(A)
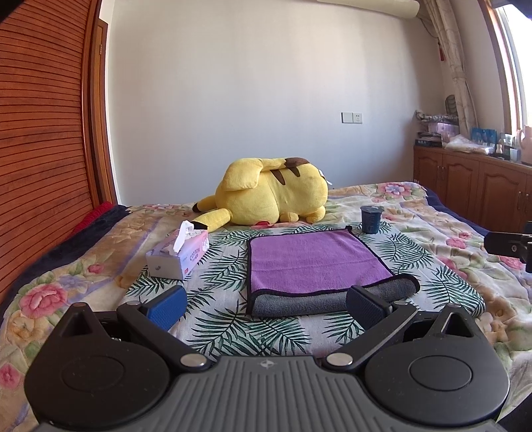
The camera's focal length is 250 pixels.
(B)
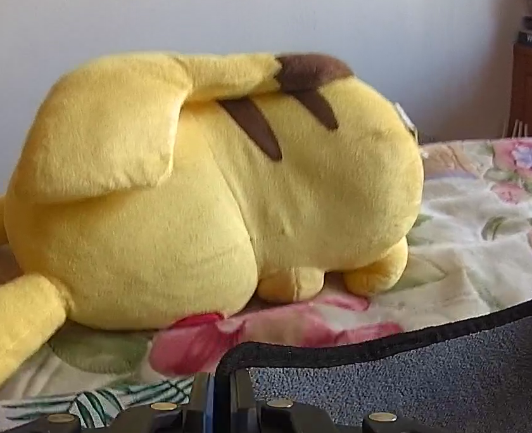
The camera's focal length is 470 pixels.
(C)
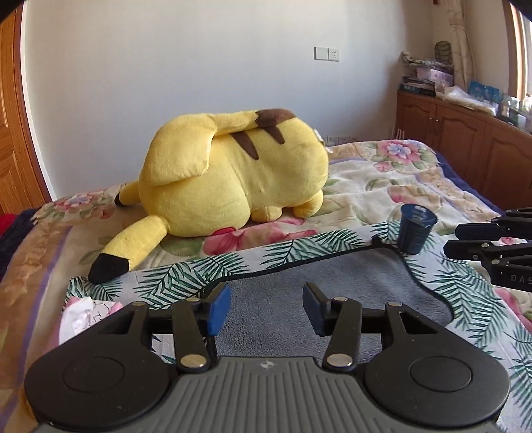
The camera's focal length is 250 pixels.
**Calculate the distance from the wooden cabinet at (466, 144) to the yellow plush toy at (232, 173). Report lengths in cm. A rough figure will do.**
136 cm

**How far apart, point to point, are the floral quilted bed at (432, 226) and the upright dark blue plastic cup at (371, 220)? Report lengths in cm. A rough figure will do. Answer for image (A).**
30 cm

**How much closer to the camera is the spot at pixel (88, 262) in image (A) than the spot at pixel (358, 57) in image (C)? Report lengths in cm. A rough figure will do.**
72 cm

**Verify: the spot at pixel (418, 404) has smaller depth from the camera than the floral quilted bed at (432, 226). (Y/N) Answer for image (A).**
Y

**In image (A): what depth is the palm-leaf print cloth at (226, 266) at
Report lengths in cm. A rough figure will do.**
53 cm

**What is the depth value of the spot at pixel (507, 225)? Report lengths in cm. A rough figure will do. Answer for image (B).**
58 cm

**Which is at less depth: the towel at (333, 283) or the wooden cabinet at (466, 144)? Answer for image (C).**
the towel

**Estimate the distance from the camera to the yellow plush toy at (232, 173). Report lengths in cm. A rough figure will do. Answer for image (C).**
44 cm

